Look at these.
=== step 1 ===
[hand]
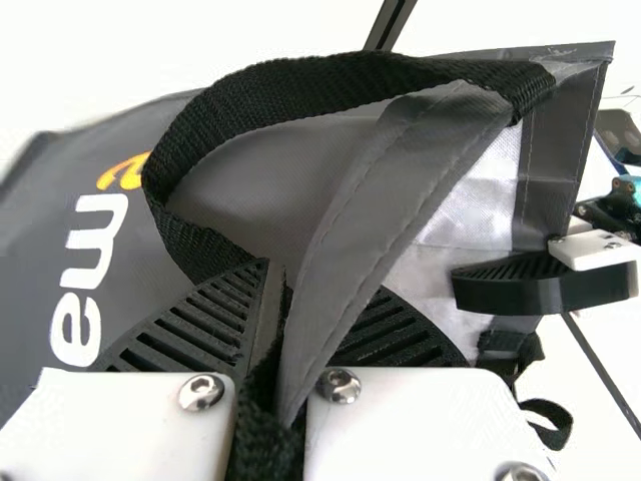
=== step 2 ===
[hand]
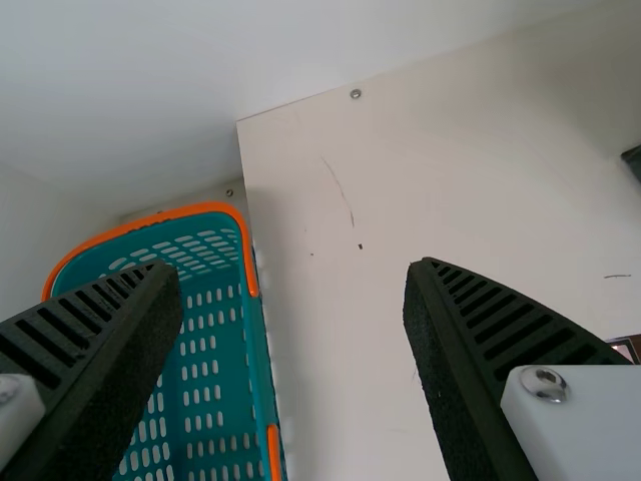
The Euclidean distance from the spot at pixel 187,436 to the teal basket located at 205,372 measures 9 cm.
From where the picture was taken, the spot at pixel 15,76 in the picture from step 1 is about 29 cm away.
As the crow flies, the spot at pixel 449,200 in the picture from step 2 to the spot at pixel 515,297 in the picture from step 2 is 37 cm.
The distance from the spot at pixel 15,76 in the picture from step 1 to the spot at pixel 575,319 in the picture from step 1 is 62 cm.
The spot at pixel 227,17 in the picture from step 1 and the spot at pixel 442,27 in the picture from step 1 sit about 25 cm from each other.
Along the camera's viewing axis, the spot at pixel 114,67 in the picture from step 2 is 43 cm out.
